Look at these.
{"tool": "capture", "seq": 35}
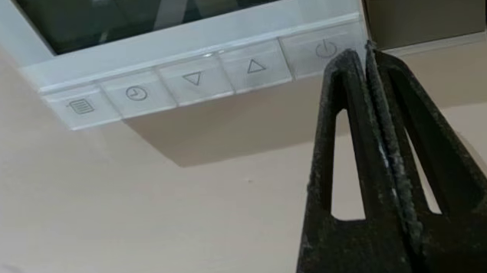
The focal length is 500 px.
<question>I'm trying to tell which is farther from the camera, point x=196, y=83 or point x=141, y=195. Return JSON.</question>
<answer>{"value": "point x=141, y=195"}</answer>
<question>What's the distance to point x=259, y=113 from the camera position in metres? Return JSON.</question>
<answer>{"value_m": 0.158}</answer>
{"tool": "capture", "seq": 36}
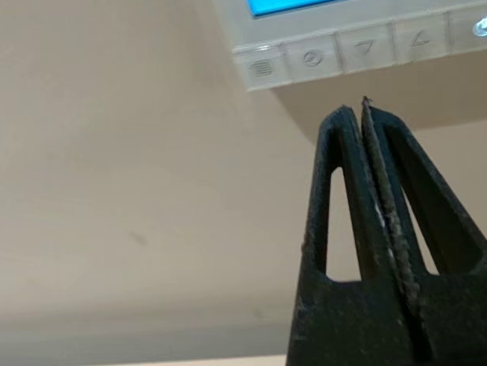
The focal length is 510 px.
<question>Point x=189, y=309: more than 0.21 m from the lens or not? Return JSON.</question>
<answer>{"value": true}</answer>
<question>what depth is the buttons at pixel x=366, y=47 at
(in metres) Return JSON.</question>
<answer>{"value_m": 0.142}</answer>
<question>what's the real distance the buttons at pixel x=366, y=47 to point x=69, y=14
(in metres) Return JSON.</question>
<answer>{"value_m": 0.096}</answer>
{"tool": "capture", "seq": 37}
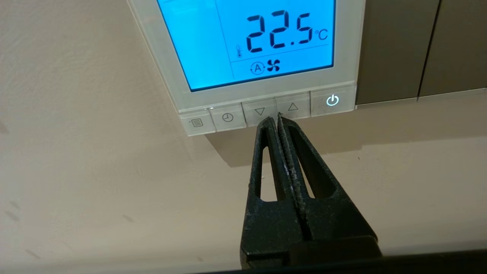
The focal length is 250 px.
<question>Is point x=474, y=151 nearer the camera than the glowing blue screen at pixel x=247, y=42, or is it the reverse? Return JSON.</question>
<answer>{"value": "glowing blue screen at pixel x=247, y=42"}</answer>
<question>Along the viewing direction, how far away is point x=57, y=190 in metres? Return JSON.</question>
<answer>{"value_m": 0.181}</answer>
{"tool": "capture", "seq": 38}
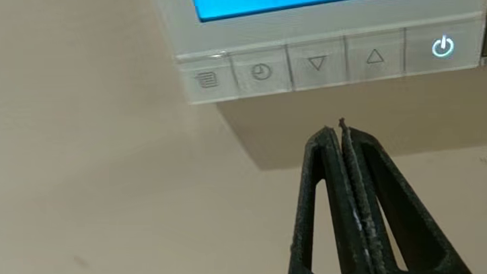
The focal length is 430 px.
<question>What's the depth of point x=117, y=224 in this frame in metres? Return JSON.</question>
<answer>{"value_m": 0.195}</answer>
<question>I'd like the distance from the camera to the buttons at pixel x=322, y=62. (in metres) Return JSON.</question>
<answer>{"value_m": 0.119}</answer>
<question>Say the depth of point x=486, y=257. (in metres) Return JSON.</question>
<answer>{"value_m": 0.189}</answer>
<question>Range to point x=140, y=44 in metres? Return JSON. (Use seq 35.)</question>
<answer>{"value_m": 0.118}</answer>
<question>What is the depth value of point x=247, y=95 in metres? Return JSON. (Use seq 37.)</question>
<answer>{"value_m": 0.112}</answer>
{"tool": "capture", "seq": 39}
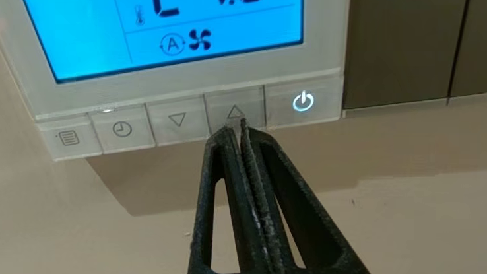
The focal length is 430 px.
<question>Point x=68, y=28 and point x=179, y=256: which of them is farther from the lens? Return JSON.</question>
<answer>{"value": "point x=179, y=256"}</answer>
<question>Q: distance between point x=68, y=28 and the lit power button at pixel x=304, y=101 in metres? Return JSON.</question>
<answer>{"value_m": 0.063}</answer>
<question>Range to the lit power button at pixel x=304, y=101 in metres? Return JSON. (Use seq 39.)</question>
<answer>{"value_m": 0.117}</answer>
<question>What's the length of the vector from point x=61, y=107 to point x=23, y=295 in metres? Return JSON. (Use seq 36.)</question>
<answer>{"value_m": 0.160}</answer>
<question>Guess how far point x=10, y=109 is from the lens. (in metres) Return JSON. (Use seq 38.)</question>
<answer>{"value_m": 0.160}</answer>
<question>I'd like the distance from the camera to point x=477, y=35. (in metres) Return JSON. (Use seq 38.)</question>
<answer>{"value_m": 0.110}</answer>
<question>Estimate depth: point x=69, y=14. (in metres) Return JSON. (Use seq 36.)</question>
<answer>{"value_m": 0.166}</answer>
